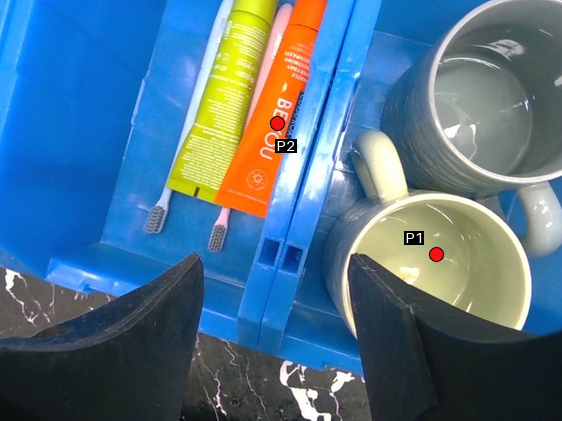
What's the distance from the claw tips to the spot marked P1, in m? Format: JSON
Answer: {"estimate_m": 0.124}
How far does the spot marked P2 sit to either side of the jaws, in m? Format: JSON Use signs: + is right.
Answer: {"right_m": 0.007}
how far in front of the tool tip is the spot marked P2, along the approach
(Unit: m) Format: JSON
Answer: {"estimate_m": 0.126}
